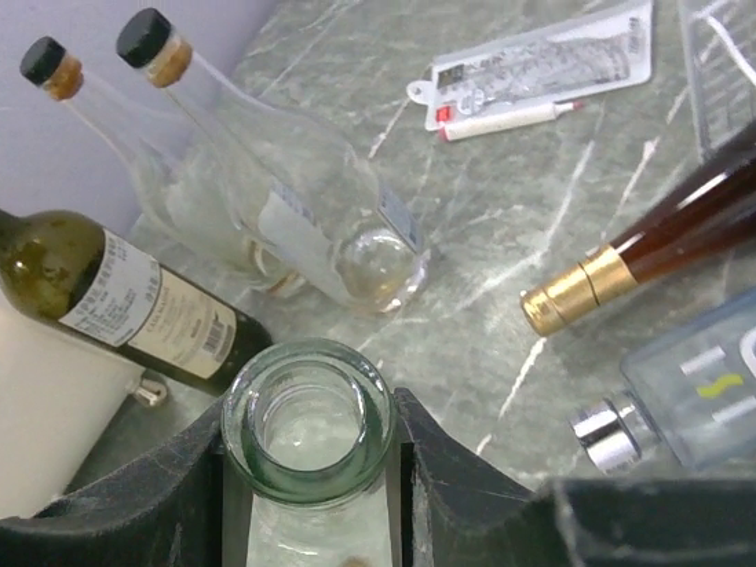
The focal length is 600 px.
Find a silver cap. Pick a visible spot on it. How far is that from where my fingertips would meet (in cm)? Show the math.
Where the fingertips would meet: at (324, 402), depth ≈ 14.9 cm
Silver cap: at (598, 423), depth ≈ 29.1 cm
Ahead = object depth − fingertip depth = 29.1 − 14.9 = 14.2 cm
Right of the fingertips ≈ 12.8 cm
Down from the fingertips ≈ 2.8 cm
Straight-line distance = √(ahead² + right² + down²) = √(14.2² + 12.8² + 2.8²) = 19.3 cm
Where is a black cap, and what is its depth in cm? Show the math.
Position in the image: (47, 51)
Opposite edges: (27, 79), (56, 41)
Size in pixels = √((56 − 27)² + (79 − 41)²) = 48 px
Physical size ≈ 2.8 cm
Depth = focal length × physical size / size in pixels = 600 × 2.8 / 48 = 35.0 cm
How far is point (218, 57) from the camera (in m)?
0.719
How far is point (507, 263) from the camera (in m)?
0.421
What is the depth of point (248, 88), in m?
0.681
